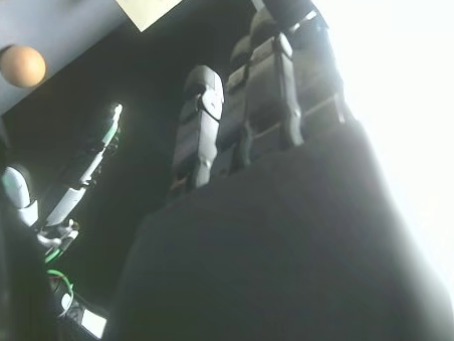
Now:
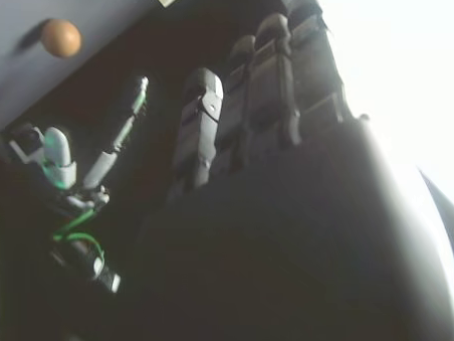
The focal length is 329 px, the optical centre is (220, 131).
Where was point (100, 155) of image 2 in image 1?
[66, 192]
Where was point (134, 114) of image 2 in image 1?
[105, 147]
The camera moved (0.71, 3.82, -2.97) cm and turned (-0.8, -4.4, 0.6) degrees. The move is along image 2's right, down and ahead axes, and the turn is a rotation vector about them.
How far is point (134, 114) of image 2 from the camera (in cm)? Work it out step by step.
Match in image 1: (105, 147)
Lens distortion: small
Corrected for the turn = (105, 147) rotated by (0.8, 4.4, -0.6) degrees = (133, 143)
Shift in y = 143 − 114 = 29 px
Pixels from centre = 143 − 131 = 12 px
Depth = (focal length × move down − pixels from centre × move ahead) ÷ shift = (329 × 3.82 − 12 × (-2.97)) ÷ 29 = (1256.78 − (-35.64)) ÷ 29 = 1292.42 ÷ 29 = 44.6 cm
